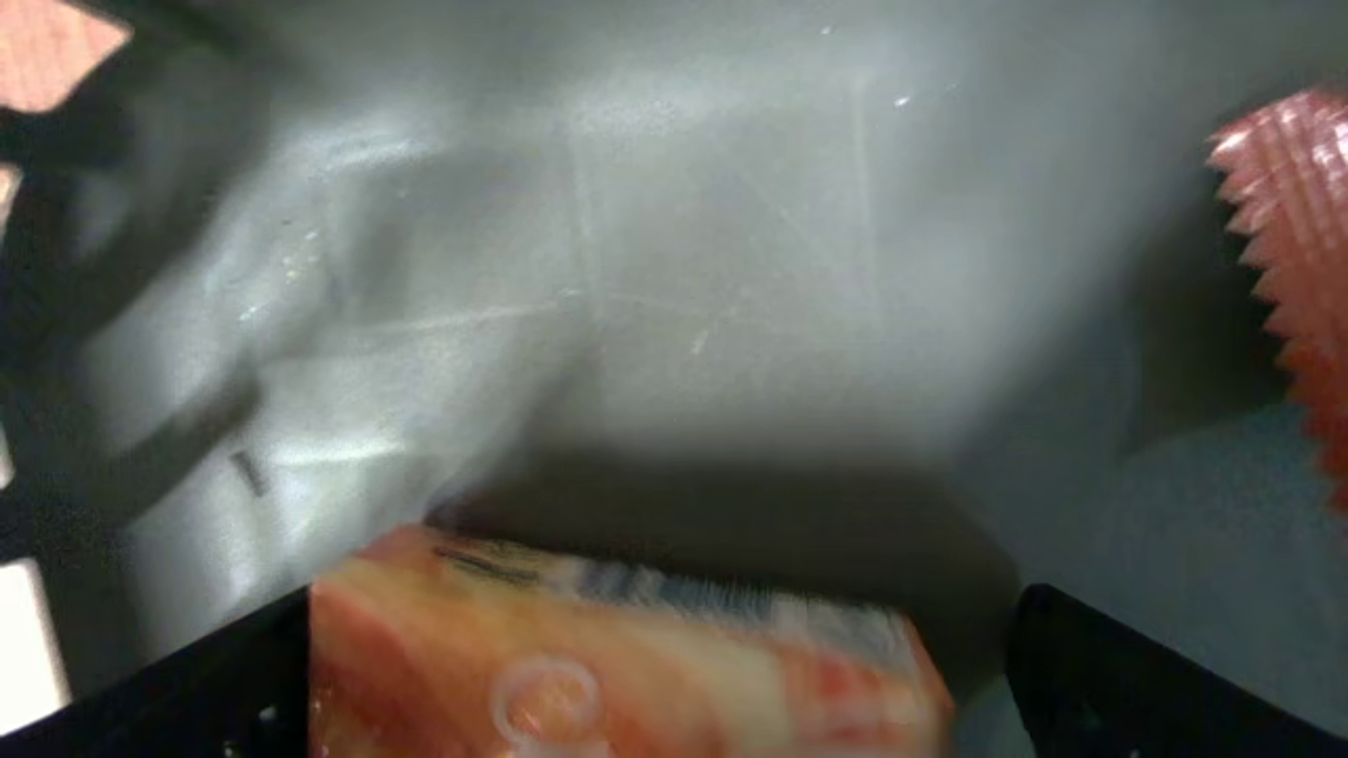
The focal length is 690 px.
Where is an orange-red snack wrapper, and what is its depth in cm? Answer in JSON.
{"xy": [502, 649], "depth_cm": 7.3}
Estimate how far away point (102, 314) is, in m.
0.101
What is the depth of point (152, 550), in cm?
10.7
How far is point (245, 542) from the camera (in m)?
0.108
